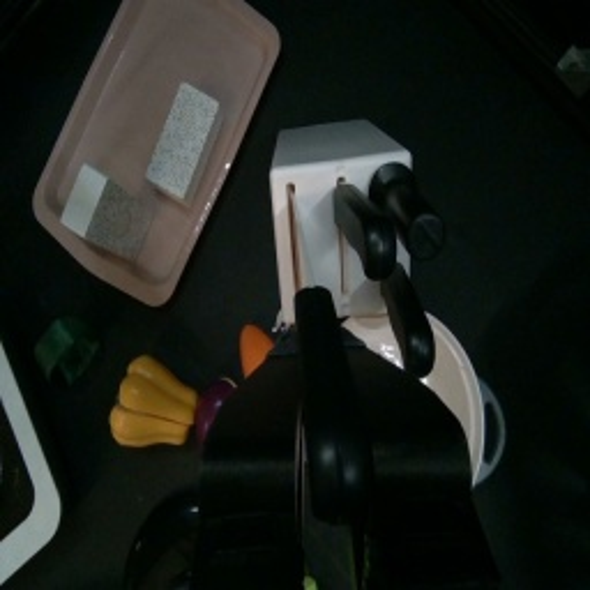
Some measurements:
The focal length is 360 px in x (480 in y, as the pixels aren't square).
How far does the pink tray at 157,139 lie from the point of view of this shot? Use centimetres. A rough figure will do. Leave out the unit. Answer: 33
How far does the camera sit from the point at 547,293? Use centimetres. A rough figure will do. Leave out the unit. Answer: 30
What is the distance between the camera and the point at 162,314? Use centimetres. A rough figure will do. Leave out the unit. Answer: 32
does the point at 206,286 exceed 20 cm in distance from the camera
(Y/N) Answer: Y
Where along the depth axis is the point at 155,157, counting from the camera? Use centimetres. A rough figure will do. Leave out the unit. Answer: 30
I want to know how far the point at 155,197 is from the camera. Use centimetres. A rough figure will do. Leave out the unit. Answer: 33
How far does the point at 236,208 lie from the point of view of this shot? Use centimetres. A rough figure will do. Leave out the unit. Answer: 33
